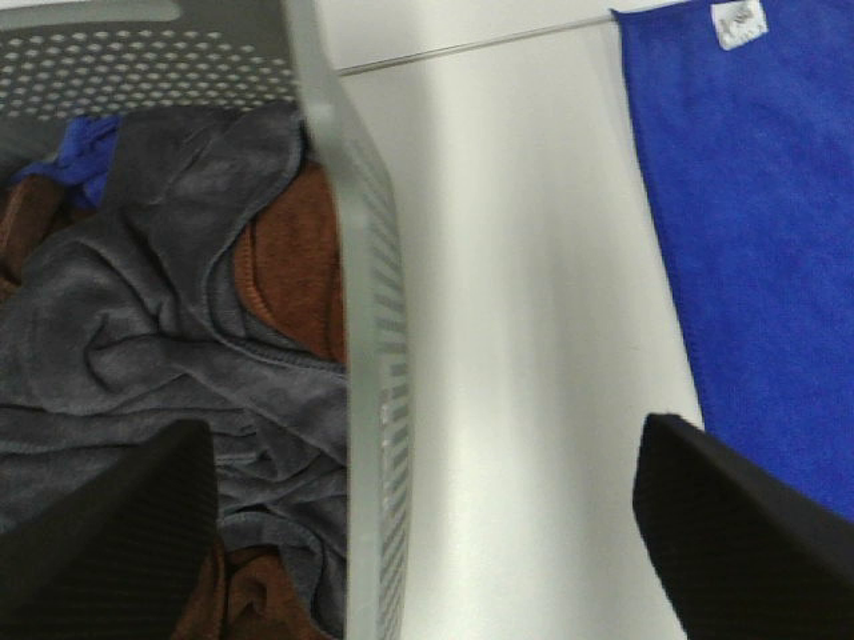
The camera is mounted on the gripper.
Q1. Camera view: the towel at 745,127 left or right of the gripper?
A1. right

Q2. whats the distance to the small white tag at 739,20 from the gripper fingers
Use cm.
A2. 35.8 cm

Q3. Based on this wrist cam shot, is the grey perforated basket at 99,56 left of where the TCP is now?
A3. yes

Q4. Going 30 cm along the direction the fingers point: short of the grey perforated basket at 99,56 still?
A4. no

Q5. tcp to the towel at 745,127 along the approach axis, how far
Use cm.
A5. 27.6 cm

